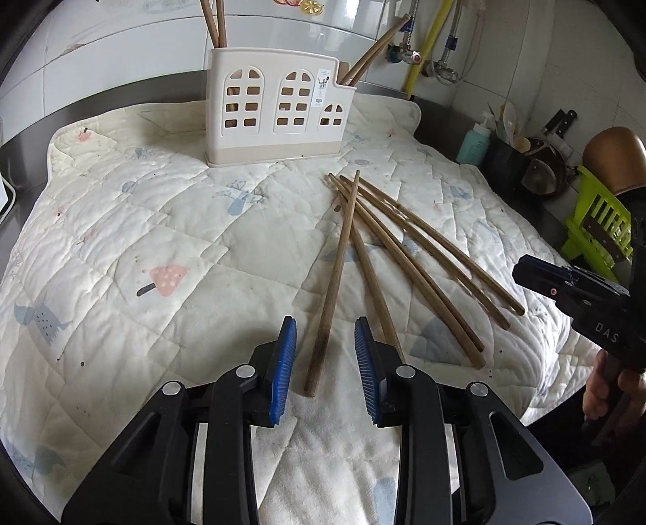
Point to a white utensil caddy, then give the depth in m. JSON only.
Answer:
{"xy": [275, 109], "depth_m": 0.243}

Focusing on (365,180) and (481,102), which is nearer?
(365,180)

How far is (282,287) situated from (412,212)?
0.178 m

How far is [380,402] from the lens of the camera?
0.227ft

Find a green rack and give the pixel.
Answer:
(598, 218)

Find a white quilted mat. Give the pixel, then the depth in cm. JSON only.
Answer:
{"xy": [141, 226], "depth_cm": 16.7}

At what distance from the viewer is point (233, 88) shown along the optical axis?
0.666 feet

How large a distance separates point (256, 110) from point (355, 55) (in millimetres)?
319

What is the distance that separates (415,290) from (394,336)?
0.050m

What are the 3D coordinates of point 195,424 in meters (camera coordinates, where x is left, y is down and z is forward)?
(0.043, 0.054, 0.060)

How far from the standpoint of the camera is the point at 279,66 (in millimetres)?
204

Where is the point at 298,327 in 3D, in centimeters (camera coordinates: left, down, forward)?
(1.6, 3.8, 13.9)

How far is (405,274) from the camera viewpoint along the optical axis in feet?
0.610

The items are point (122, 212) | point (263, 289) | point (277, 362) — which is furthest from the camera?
point (122, 212)

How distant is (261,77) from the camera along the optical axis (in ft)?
0.675

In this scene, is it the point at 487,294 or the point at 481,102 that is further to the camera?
the point at 481,102

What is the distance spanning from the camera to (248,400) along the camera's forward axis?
67mm

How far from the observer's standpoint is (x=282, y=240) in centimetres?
18.7

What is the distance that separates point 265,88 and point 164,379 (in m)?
0.278

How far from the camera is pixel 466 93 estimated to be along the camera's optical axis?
50.7cm
